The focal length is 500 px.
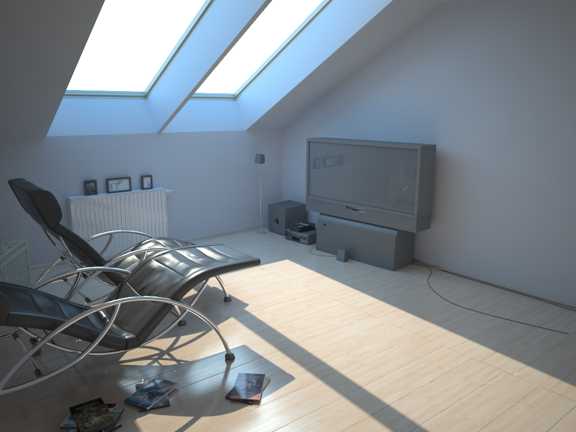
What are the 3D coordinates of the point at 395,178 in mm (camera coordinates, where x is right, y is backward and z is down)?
(1208, -5593, -426)

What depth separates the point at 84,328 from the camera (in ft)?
10.0

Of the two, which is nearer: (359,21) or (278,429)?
(278,429)

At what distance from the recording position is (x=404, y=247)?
230 inches

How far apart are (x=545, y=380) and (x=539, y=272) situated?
169cm

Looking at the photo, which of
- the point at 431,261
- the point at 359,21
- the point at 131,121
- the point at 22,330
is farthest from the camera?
the point at 131,121

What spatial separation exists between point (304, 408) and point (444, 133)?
359 centimetres

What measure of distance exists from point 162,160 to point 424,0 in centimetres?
367

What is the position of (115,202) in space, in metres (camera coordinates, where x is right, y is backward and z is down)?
(-2.11, -6.11, -0.17)

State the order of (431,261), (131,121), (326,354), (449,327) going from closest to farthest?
(326,354) → (449,327) → (431,261) → (131,121)

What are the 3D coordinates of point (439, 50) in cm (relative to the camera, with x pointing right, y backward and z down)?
(165, -543, -180)

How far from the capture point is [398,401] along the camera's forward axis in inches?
126

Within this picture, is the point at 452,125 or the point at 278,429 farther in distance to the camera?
the point at 452,125

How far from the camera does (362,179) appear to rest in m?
5.93

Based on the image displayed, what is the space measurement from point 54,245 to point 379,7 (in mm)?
3919

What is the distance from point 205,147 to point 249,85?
109 centimetres

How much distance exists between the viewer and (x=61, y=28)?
3924 millimetres

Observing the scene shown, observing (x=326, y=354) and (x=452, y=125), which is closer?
(x=326, y=354)

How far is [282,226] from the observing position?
7264 mm

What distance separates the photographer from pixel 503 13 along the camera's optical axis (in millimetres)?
4837

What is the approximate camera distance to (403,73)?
5.83 meters

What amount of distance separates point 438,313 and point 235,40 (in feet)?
10.6

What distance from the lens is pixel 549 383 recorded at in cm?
343
